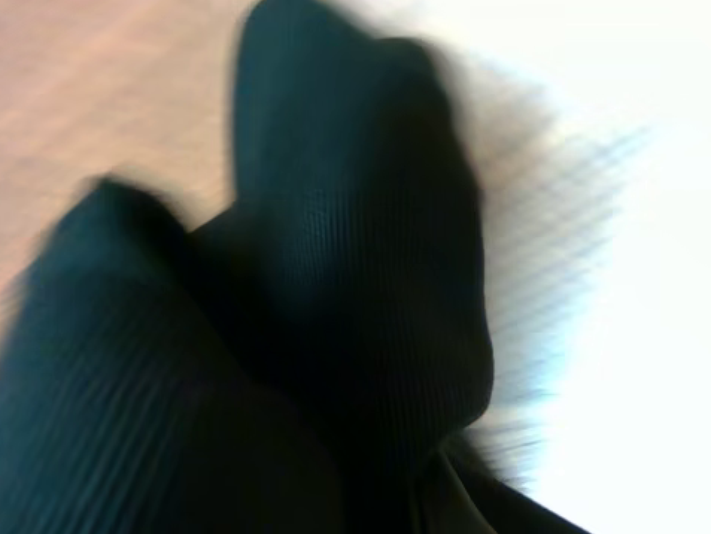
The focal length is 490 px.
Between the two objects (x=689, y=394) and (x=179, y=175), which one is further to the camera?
(x=179, y=175)

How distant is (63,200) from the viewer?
0.257 m

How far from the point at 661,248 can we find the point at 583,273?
2.9 centimetres

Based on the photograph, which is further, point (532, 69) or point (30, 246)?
point (30, 246)

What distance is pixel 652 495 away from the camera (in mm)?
209

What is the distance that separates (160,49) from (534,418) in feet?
0.763

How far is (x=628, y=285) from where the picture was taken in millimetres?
185

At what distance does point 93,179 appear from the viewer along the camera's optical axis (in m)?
0.247

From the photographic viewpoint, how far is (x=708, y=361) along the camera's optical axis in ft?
0.605

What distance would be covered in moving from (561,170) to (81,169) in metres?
0.226

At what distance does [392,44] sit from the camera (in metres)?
0.179

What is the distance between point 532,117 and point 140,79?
6.74 inches

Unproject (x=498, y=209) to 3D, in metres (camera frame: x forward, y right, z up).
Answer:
(0.191, 0.057, 0.023)

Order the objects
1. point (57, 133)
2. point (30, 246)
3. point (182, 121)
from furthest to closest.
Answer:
1. point (30, 246)
2. point (57, 133)
3. point (182, 121)

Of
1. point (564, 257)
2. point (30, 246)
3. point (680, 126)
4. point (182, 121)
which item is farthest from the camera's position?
point (30, 246)

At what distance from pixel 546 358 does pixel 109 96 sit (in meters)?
0.231

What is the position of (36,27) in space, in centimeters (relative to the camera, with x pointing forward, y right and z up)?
(23.0, -14.8, 11.1)

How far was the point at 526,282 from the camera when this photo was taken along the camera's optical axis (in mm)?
197

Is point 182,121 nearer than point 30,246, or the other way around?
point 182,121

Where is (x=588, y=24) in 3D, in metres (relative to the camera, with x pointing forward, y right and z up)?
(0.163, 0.080, 0.084)

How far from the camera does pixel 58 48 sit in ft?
0.753

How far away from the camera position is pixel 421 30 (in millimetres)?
180

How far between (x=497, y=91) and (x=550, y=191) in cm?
4.3
